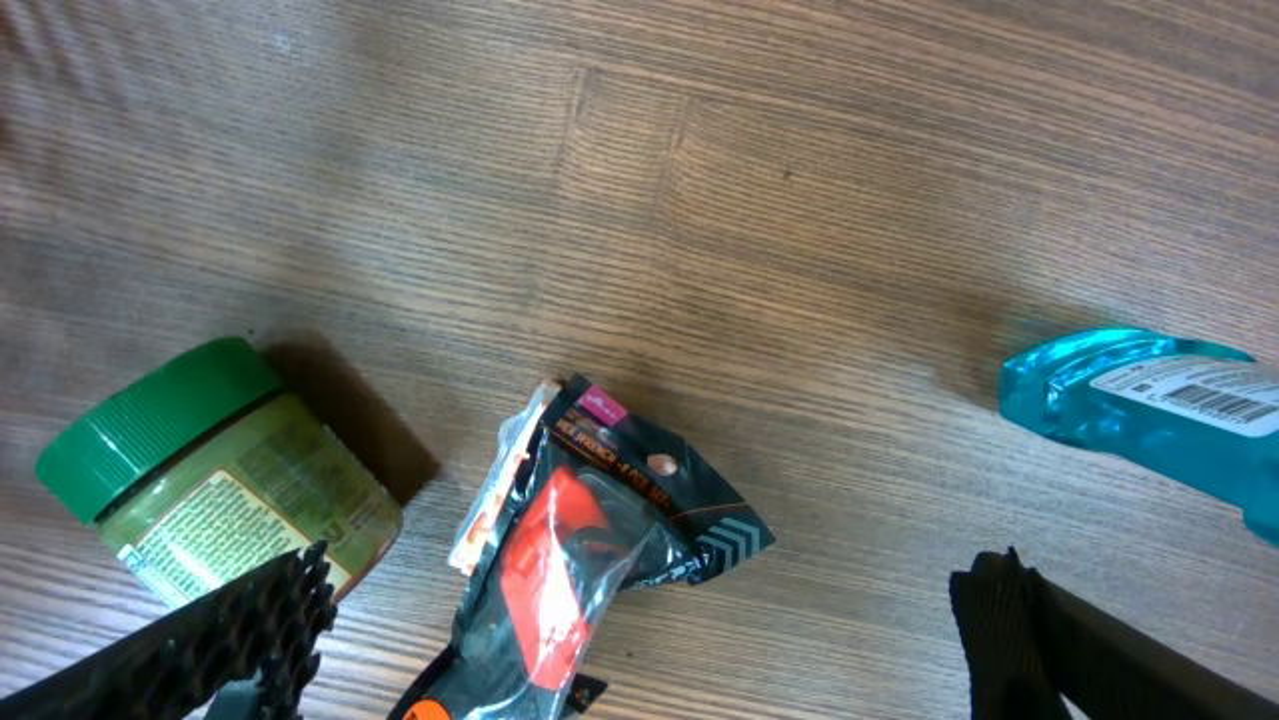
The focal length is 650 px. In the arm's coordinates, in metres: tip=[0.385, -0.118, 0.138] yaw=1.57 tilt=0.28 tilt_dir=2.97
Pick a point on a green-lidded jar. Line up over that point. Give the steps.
Green-lidded jar: pixel (206, 477)
Going straight down, the gripper lands at: (621, 412)
Offset right in the image ~ -0.115 m
Offset up in the image ~ -0.013 m
Image right, in the arm's axes = (cos(yaw), sin(yaw)) = (cos(1.57), sin(1.57)) = (0.001, 1.000)
Image up, in the arm's axes = (-sin(yaw), cos(yaw)) = (-1.000, 0.001)
Move = offset right * image right + offset up * image up = -0.115 * (0.001, 1.000) + (-0.013) * (-1.000, 0.001) = (0.013, -0.115) m
New position = tip + move = (0.385, -0.118) + (0.013, -0.115) = (0.398, -0.233) m
Length of the move = sqrt(0.013**2 + (-0.115)**2) = 0.116 m
Lined up already (within 0.02 m)? 0.116 >= 0.02, so no
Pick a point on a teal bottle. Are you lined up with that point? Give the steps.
Teal bottle: pixel (1156, 399)
Going straight down, the gripper lands at: (621, 412)
Offset right in the image ~ 0.152 m
Offset up in the image ~ 0.008 m
Image right, in the arm's axes = (cos(yaw), sin(yaw)) = (cos(1.57), sin(1.57)) = (0.001, 1.000)
Image up, in the arm's axes = (-sin(yaw), cos(yaw)) = (-1.000, 0.001)
Move = offset right * image right + offset up * image up = 0.152 * (0.001, 1.000) + 0.008 * (-1.000, 0.001) = (-0.008, 0.152) m
New position = tip + move = (0.385, -0.118) + (-0.008, 0.152) = (0.377, 0.034) m
Length of the move = sqrt((-0.008)**2 + 0.152**2) = 0.152 m
Lined up (within 0.02 m)? 0.152 >= 0.02, so no
